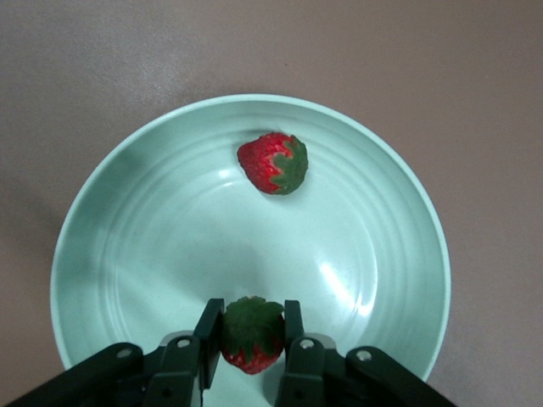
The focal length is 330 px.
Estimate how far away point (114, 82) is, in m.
0.177
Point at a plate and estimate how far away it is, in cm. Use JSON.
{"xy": [111, 255], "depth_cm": 17.4}
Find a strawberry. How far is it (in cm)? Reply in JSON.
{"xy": [252, 346], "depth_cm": 13.3}
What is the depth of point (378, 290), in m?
0.188
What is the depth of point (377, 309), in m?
0.188
